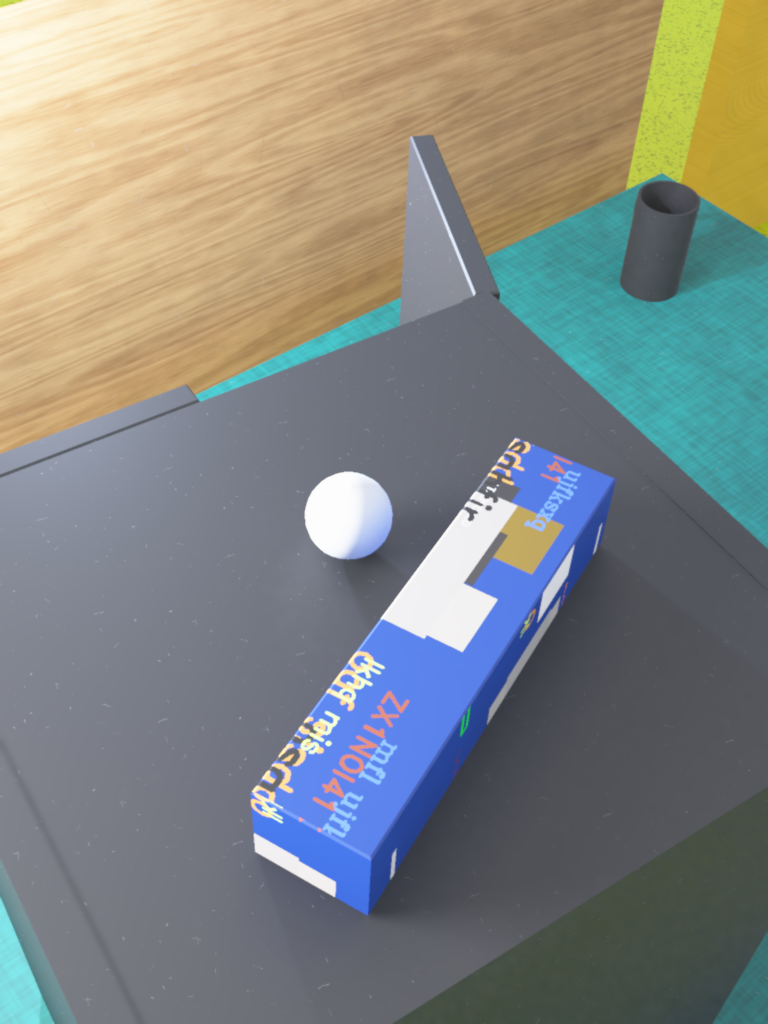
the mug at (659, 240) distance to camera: 1.37 meters
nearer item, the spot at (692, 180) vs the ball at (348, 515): the ball at (348, 515)
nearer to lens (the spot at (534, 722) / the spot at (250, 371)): the spot at (534, 722)
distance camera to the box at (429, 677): 0.44 meters
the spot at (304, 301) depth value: 1.42 meters
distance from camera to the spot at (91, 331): 1.24 meters
